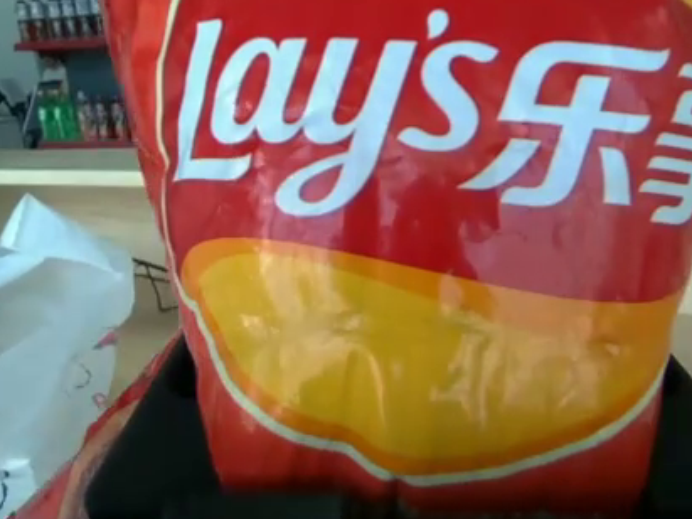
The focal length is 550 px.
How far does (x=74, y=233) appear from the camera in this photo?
15.41 inches

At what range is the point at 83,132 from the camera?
1.949m

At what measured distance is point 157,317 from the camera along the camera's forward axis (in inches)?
23.64

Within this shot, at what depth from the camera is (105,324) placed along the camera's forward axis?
0.372m

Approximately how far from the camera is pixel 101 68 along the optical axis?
6.704 feet

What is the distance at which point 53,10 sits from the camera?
188.8cm
